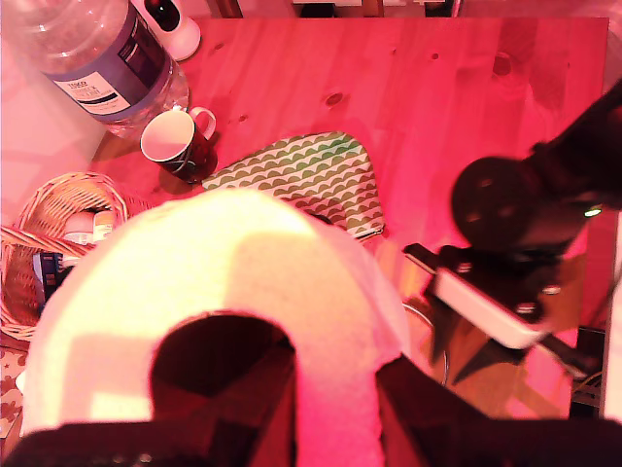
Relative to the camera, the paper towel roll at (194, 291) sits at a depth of 10 centimetres.
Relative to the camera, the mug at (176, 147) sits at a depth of 61 centimetres.
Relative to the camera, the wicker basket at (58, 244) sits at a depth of 44 centimetres.
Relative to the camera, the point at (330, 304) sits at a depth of 10 centimetres.
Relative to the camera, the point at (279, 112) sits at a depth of 67 centimetres.
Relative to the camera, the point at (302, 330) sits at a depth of 10 centimetres.
